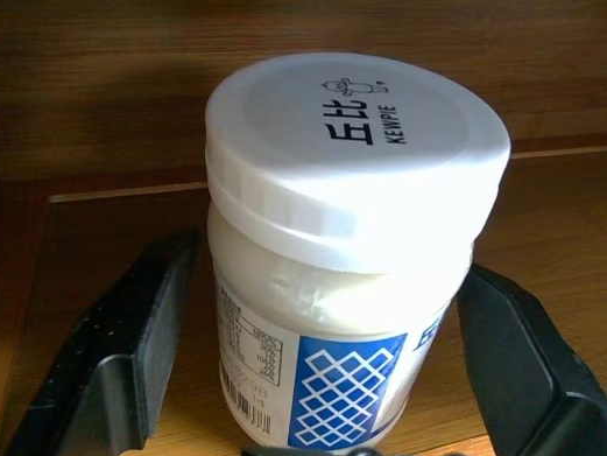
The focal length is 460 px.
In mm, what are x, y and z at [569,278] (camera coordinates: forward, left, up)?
(184, -107, -20)

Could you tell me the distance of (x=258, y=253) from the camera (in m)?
0.079

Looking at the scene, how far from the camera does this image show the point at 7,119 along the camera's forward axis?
0.182 m

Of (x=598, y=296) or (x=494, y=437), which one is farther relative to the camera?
(x=598, y=296)

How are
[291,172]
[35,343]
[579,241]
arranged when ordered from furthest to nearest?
1. [579,241]
2. [35,343]
3. [291,172]

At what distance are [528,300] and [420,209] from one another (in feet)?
0.125

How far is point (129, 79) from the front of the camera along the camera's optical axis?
18.3 centimetres

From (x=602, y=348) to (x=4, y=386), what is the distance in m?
0.195

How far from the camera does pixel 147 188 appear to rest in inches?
8.01

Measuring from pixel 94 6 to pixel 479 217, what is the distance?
0.155 meters

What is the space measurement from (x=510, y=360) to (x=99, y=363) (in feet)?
0.232

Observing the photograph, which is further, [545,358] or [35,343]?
[35,343]

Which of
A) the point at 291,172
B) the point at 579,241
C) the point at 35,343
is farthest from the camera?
the point at 579,241

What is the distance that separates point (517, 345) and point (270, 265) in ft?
0.155

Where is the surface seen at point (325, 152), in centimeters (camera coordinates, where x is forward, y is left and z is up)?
(7.2, -0.3, 1.2)

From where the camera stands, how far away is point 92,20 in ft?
0.544

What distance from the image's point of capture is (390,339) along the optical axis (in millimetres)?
87

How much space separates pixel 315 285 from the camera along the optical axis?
0.078 metres

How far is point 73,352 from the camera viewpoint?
0.069m

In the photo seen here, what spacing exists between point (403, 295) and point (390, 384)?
30 mm

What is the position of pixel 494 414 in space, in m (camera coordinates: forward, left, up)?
(0.090, -0.037, -0.037)

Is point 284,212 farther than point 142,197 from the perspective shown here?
No

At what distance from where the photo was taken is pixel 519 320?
0.084 meters
